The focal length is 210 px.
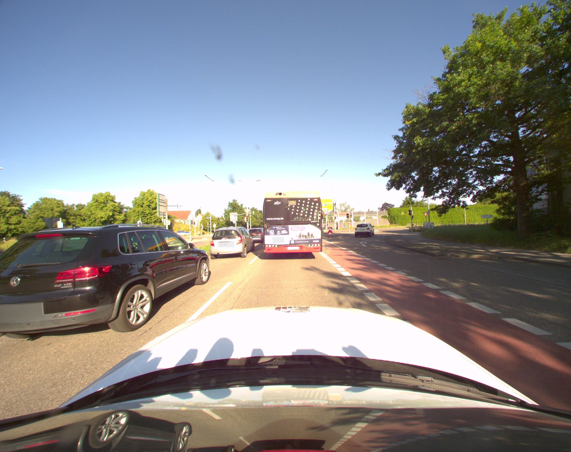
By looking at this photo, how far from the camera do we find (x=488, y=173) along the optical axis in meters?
11.1

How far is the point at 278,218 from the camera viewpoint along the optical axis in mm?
9124

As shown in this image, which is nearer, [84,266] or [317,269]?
[84,266]

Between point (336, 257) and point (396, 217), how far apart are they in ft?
203

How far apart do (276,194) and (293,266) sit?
3.24 m

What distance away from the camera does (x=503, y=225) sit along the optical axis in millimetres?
14431

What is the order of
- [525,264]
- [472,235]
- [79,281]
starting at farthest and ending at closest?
[472,235] → [525,264] → [79,281]

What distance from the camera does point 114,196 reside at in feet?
194

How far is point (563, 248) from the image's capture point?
8.87 meters

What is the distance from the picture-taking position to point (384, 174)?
1451 centimetres

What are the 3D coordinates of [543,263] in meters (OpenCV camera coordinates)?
(8.63, 1.30, 7.27)

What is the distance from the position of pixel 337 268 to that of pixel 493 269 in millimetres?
5101

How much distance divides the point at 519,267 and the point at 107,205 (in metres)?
73.9

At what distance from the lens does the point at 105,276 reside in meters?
3.02

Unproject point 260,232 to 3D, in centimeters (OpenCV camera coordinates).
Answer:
(-269, 68, 1967)

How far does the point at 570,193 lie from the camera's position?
15438 mm

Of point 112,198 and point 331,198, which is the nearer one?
point 331,198

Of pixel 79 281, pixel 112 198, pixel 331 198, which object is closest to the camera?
pixel 79 281

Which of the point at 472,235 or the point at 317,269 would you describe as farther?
the point at 472,235

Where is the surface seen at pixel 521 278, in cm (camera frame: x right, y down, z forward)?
(635, 146, 584)

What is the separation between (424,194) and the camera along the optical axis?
57.4 ft

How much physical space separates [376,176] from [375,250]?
17.2 ft

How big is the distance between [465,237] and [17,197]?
100873mm
